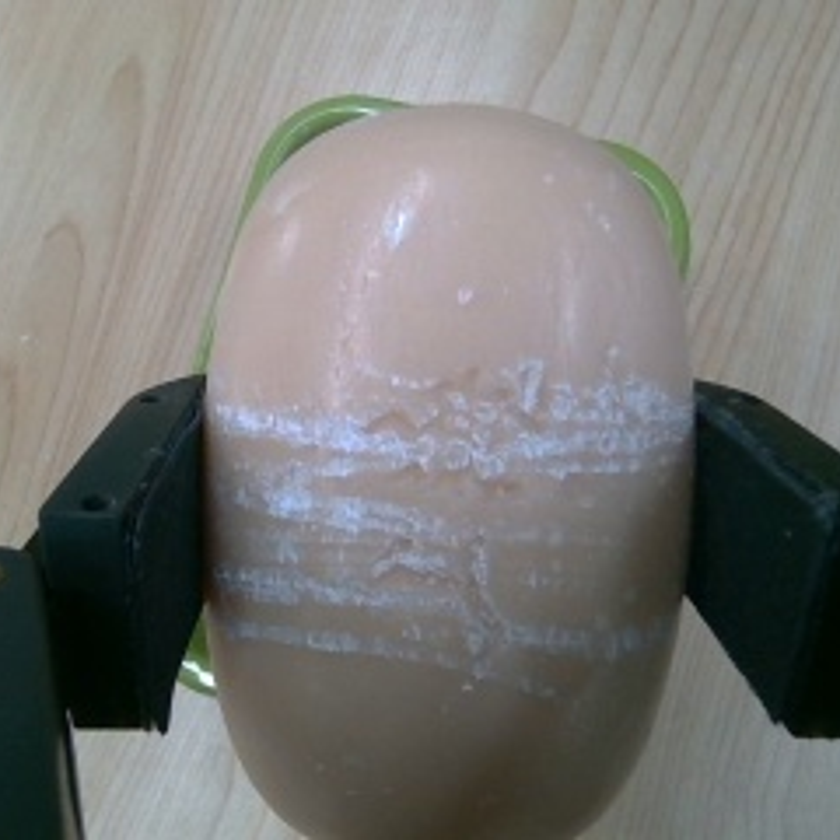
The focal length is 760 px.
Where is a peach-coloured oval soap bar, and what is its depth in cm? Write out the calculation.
Position in the image: (449, 411)
Edge pixels: (208, 472), (687, 472)
Size in the image = 687 - 208 = 479 px
Actual size ≈ 5.0 cm
Distance from the camera = focal length * actual size / size in the image = 760 * 5.0 / 479 = 7.9 cm
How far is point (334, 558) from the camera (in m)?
0.074
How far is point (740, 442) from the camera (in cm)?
7.7
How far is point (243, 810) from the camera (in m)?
0.179
